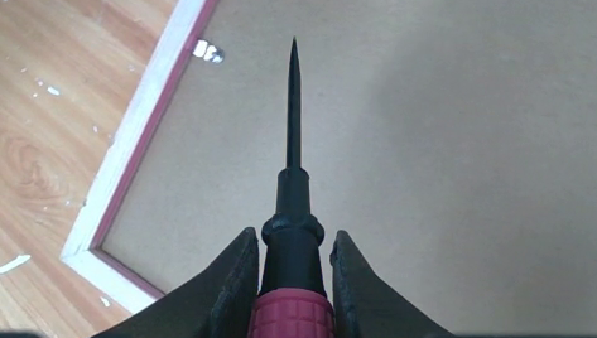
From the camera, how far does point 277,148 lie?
261 mm

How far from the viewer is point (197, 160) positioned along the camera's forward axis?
275 mm

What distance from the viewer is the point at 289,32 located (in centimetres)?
26.0

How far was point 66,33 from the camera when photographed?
31.8cm

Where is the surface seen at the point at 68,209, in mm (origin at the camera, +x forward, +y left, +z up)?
(312, 130, -23)

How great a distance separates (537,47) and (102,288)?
238mm

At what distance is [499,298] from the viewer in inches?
8.84

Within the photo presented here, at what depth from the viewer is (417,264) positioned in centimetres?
23.7

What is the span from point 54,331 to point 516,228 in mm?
256

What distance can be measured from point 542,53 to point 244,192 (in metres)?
0.147

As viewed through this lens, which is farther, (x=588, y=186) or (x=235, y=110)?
(x=235, y=110)

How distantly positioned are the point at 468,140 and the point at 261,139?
0.316 ft

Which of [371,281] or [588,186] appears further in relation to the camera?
[588,186]

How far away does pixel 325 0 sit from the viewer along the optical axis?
0.255 metres

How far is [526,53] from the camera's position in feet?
0.736

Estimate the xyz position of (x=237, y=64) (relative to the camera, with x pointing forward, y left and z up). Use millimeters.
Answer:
(269, 30, 51)

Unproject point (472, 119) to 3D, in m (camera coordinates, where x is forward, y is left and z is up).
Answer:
(0.231, -0.075, 0.021)

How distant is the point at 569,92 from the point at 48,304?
0.293m

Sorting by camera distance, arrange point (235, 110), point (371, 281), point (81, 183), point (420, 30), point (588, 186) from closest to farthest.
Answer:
point (371, 281) < point (588, 186) < point (420, 30) < point (235, 110) < point (81, 183)

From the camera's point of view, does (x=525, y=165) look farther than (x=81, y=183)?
No

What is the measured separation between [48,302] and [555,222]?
10.72 inches

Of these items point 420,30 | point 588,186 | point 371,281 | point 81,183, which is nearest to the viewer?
point 371,281

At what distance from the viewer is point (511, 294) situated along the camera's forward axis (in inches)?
8.78
